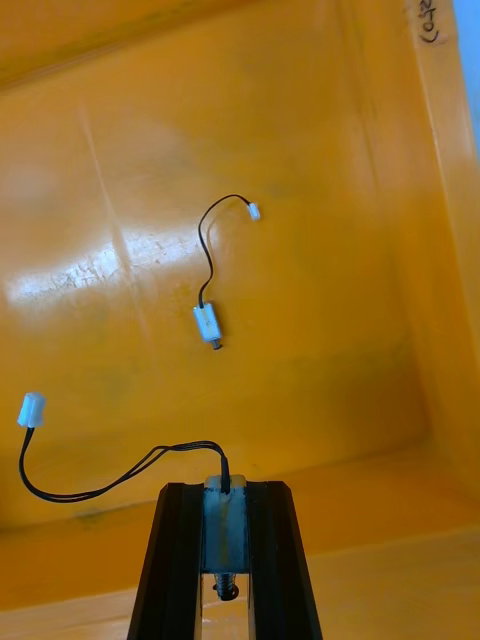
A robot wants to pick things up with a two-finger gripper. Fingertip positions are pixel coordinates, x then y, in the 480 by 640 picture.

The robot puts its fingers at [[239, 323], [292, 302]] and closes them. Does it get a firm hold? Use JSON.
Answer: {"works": false, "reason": "misses"}

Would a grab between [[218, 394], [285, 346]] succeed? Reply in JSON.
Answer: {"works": false, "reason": "misses"}

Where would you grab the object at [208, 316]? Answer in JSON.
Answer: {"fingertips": [[184, 333], [237, 318]]}

